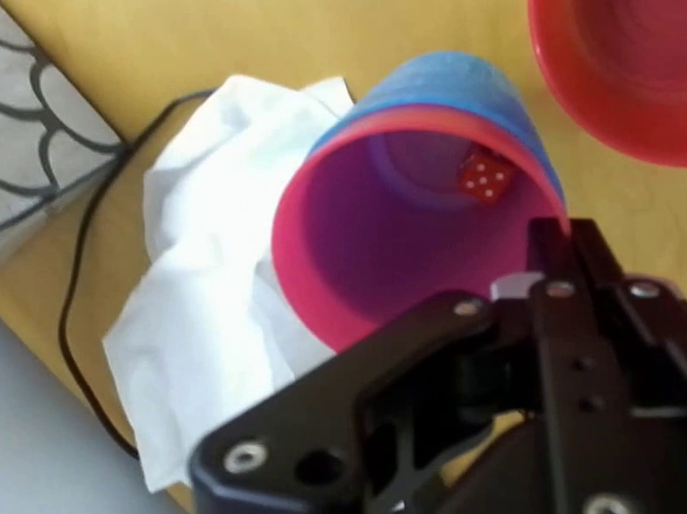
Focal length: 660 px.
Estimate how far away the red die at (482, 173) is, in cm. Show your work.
True size ≈ 1.9 cm
Endpoints: (463, 163), (507, 187)
Size in the image = √((507 − 463)² + (187 − 163)²) = 50 px
Depth = focal length × true size ÷ size in the image = 660 × 1.9 ÷ 50 = 25.1 cm
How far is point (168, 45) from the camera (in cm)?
29.4
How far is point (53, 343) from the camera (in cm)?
36.5
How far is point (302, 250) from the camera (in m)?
0.181
